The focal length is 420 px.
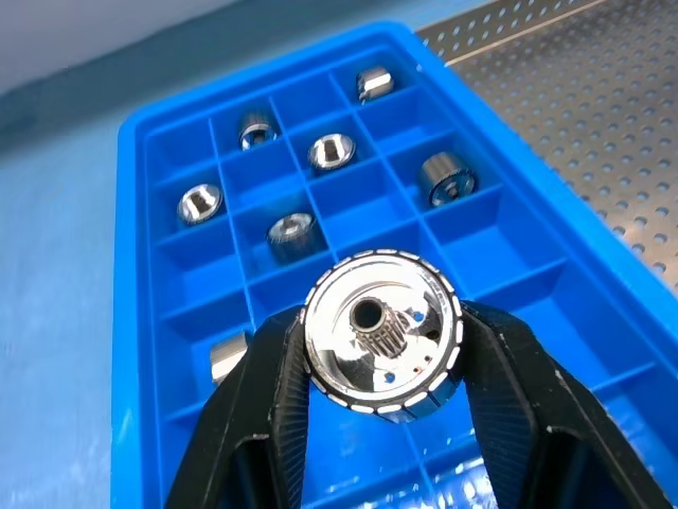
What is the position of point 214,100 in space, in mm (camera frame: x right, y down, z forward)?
(-93, -116, 311)

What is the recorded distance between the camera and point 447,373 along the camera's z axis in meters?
0.086

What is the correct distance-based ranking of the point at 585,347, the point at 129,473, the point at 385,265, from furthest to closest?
the point at 585,347, the point at 129,473, the point at 385,265

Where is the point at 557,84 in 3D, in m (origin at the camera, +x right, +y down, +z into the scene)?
(0.176, -0.139, 0.335)

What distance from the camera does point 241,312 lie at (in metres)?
0.236

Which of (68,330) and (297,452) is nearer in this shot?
(297,452)

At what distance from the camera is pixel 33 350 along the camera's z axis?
0.941 feet

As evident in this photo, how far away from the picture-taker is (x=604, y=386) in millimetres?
166

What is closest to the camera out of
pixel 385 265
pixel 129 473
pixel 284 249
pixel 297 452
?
pixel 297 452

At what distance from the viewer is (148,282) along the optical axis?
0.750 feet

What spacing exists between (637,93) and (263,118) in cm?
28.3

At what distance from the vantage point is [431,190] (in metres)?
0.250

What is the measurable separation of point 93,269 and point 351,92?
24.4cm

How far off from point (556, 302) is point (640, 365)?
5.4cm

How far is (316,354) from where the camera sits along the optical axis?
9.4 centimetres

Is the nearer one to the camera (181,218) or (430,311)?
(430,311)

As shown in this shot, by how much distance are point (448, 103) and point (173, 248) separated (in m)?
0.197

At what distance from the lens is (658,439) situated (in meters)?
0.177

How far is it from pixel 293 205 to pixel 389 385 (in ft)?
0.621

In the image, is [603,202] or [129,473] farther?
[603,202]

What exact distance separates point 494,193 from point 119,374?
211 mm

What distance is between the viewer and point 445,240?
253mm

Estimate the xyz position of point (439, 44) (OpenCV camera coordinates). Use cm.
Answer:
(8.8, -18.8, 36.8)
